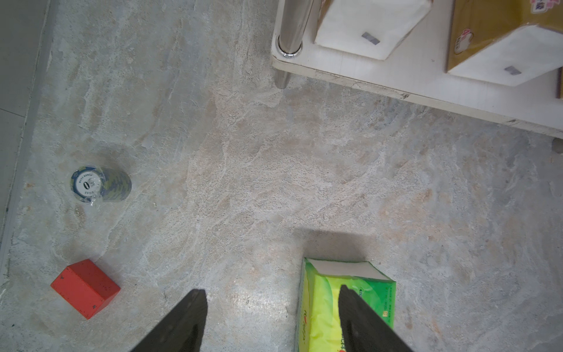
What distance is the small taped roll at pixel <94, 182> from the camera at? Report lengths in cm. It's roughly 21.7 centimeters from the lens.
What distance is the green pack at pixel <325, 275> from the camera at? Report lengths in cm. It's roughly 21.7 centimeters from the lens.
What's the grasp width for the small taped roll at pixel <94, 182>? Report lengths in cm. About 3.1 centimeters, judging by the image.
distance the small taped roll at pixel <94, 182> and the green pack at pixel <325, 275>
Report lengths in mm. About 272 millimeters apart.
